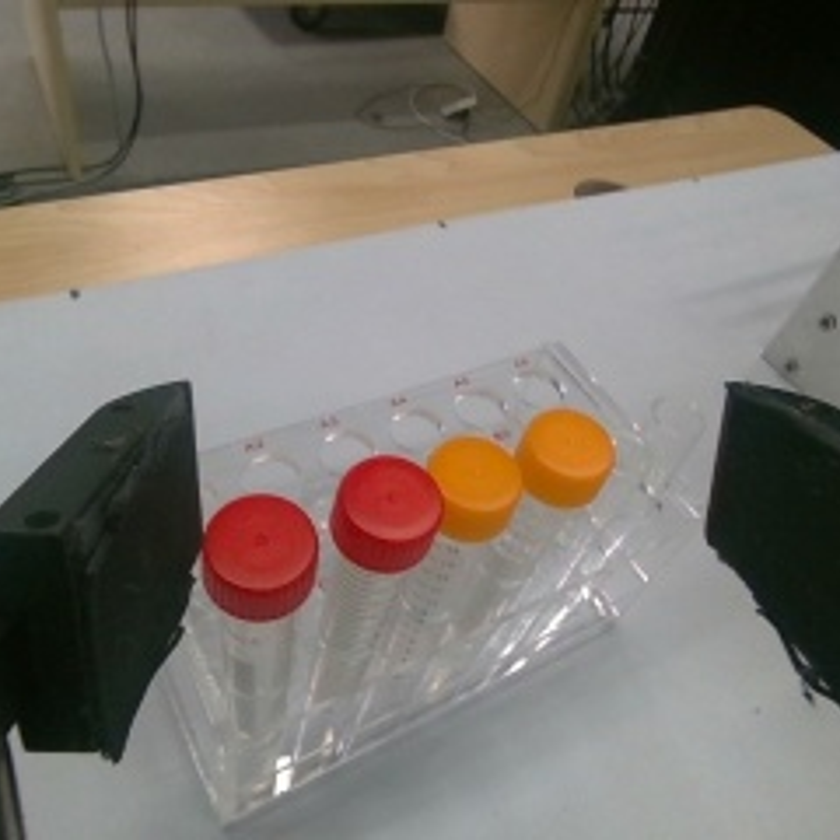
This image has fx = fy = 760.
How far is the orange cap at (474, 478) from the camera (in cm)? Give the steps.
Physical size: about 2.2 cm
Opposite edges: (474, 439), (474, 540)
Size in the image = 540 - 439 = 101 px
Distance from the camera = focal length * physical size / size in the image = 760 * 2.2 / 101 = 16.6 cm
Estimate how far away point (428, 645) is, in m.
0.192
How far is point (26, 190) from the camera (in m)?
1.532
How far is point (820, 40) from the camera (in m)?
1.160
